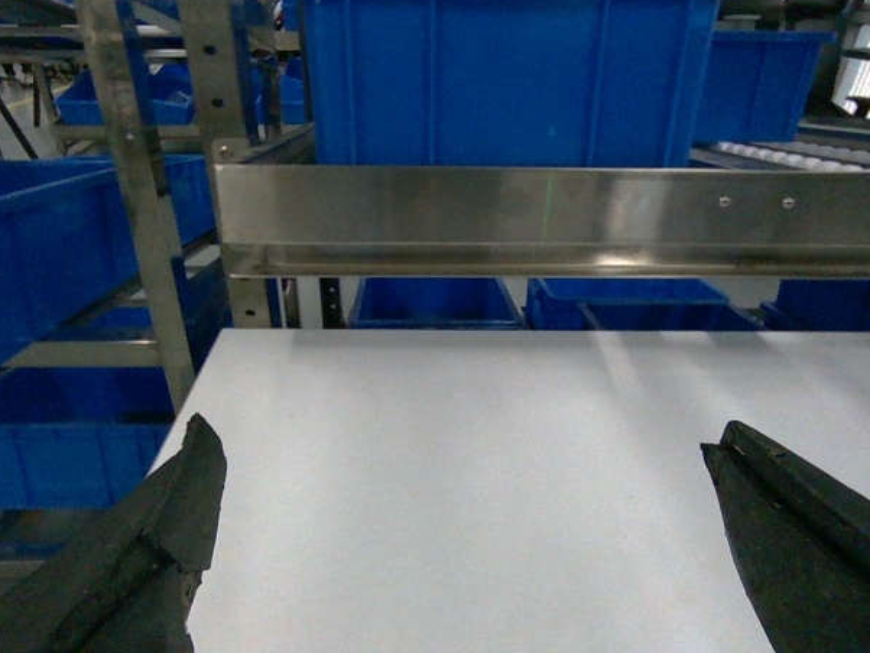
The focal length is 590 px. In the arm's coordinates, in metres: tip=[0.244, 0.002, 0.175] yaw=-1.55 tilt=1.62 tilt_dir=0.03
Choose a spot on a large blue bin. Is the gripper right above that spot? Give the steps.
Large blue bin: at (483, 67)
Spot straight below the gripper: below the image
Gap right in the image ≈ 0.042 m
Gap up in the image ≈ 0.439 m
Image right, in the arm's axes = (cos(yaw), sin(yaw)) = (cos(-1.55), sin(-1.55)) = (0.021, -1.000)
Image up, in the arm's axes = (-sin(yaw), cos(yaw)) = (1.000, 0.021)
Move = gap right * image right + gap up * image up = 0.042 * (0.021, -1.000) + 0.439 * (1.000, 0.021) = (0.440, -0.033) m
Goal = tip + move = (0.244, 0.002) + (0.440, -0.033) = (0.684, -0.031) m
Length of the move = sqrt(0.440^2 + (-0.033)^2) = 0.441 m
Lined up (within 0.02 m)? 0.441 >= 0.02, so no
